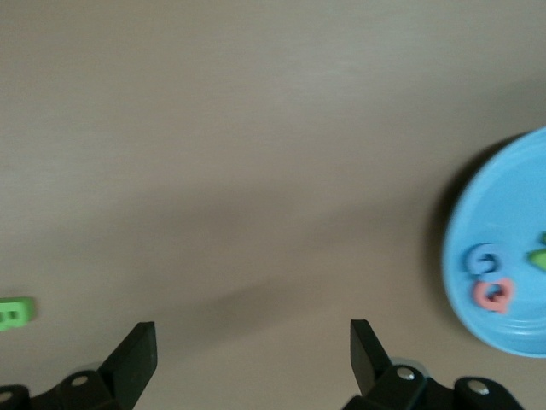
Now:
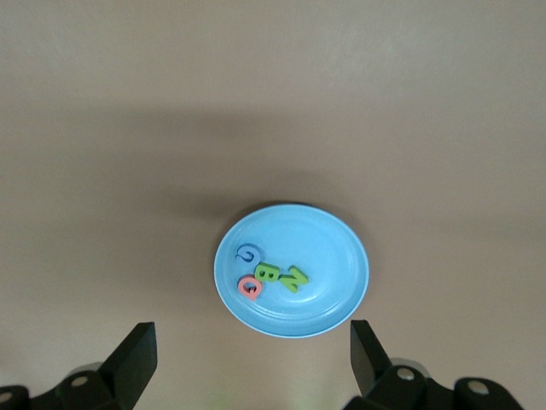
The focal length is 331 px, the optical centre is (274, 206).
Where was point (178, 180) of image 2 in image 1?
[337, 175]
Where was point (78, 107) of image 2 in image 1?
[159, 124]
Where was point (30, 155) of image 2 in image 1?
[106, 231]
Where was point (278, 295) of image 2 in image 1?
[531, 290]
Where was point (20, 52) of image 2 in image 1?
[56, 77]
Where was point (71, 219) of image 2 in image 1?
[192, 306]
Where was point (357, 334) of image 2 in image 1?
on the gripper
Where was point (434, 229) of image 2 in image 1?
out of view
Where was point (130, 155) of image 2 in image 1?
[255, 167]
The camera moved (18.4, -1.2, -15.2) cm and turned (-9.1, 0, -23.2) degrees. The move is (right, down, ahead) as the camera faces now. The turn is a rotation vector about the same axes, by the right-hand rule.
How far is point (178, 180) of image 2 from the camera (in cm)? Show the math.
Same point in image 1: (337, 175)
Lens distortion: small
With the camera's turn undone = (337, 175) rotated by (9.1, 0, 23.2) degrees = (356, 151)
Shift in x = 356 - 178 = 178 px
Pixels from centre = 356 - 274 = 82 px
Depth = (focal length × move right - pixels from centre × move ahead) / shift = (331 × 18.4 - 82 × (-15.2)) / 178 = (6090.4 - (-1246.4)) / 178 = 7336.8 / 178 = 41.2 cm
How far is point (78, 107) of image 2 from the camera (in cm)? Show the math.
Same point in image 1: (159, 124)
Lens distortion: small
With the camera's turn undone = (159, 124) rotated by (9.1, 0, 23.2) degrees = (207, 24)
Shift in x = 207 - 78 = 129 px
Pixels from centre = 207 - 274 = -67 px
Depth = (focal length × move right - pixels from centre × move ahead) / shift = (331 × 18.4 - (-67) × (-15.2)) / 129 = (6090.4 - 1018.4) / 129 = 5072 / 129 = 39.3 cm
